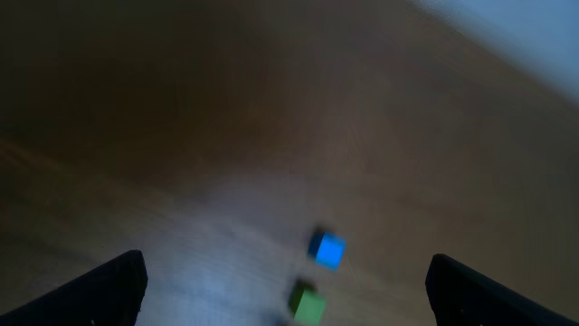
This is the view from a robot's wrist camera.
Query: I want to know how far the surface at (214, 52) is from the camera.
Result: Roughly 0.323 m from the viewpoint.
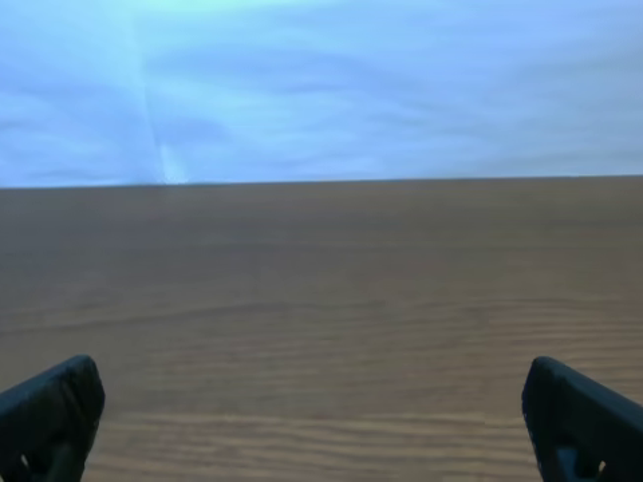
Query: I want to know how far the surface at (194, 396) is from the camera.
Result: Roughly 0.324 m from the viewpoint.
